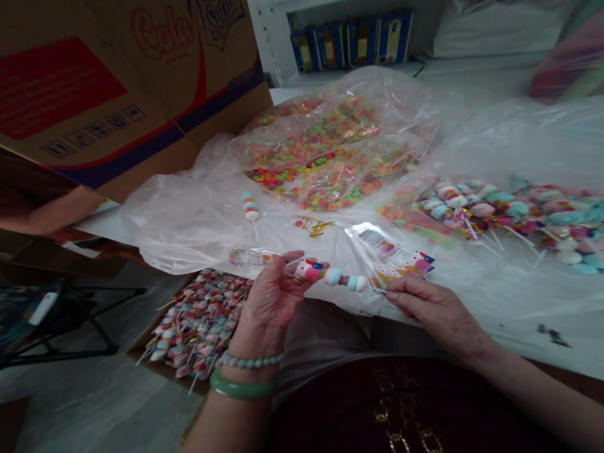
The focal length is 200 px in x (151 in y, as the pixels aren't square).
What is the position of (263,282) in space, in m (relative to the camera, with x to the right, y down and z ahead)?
(-0.048, 0.094, 0.261)

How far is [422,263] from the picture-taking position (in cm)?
31.3

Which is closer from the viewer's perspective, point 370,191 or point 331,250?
point 331,250

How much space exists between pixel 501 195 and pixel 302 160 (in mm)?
438

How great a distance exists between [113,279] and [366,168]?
1588mm

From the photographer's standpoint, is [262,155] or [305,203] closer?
[305,203]

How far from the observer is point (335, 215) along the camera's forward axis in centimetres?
42.4

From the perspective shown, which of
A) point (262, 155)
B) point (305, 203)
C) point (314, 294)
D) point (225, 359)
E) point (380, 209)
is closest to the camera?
point (225, 359)

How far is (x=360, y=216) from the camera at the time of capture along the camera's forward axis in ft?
1.34

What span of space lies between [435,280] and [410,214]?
16.1 cm

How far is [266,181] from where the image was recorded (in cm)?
52.7

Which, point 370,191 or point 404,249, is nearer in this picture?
point 404,249

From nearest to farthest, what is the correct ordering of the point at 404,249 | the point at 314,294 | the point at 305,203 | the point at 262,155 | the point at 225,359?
the point at 225,359 → the point at 314,294 → the point at 404,249 → the point at 305,203 → the point at 262,155

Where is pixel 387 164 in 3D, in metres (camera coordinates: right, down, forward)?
(0.197, -0.188, 0.449)

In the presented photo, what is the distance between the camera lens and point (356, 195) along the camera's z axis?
441 mm

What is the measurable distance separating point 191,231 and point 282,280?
0.23m

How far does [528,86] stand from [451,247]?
0.68 meters

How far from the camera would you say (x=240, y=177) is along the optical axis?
0.52m

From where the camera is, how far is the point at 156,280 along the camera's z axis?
4.094 feet

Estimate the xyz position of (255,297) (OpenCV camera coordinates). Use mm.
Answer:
(-55, 115, 252)

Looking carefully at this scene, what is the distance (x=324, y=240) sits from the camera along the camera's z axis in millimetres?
377

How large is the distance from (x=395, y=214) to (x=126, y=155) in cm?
60.2

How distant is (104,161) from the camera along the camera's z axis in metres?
0.44
